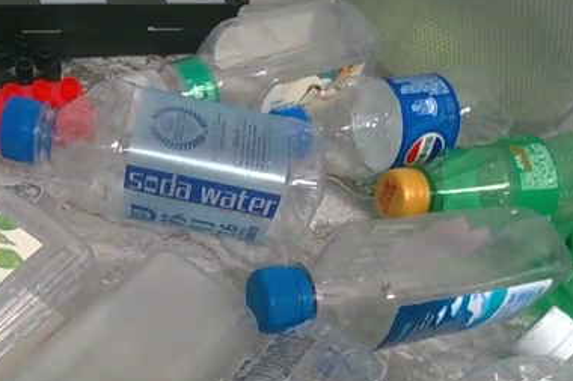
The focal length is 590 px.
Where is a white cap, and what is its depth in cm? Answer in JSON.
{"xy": [557, 336], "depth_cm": 27.6}
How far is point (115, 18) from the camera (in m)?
0.37
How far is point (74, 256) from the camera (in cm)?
22.1
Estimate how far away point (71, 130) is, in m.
0.28
